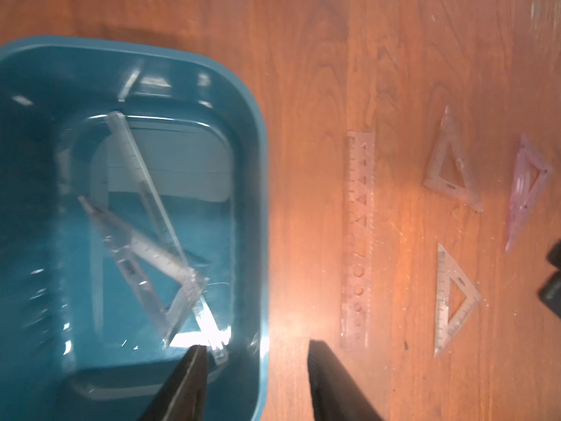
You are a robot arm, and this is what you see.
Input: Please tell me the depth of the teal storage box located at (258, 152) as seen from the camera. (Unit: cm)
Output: about 15.2 cm
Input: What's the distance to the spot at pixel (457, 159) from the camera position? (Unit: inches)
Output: about 11.0 in
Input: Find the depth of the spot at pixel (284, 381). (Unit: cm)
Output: about 22.9 cm
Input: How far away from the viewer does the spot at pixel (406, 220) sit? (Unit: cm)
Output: about 26.3 cm
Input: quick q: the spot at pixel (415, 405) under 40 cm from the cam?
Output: yes
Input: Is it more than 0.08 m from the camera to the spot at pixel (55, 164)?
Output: yes
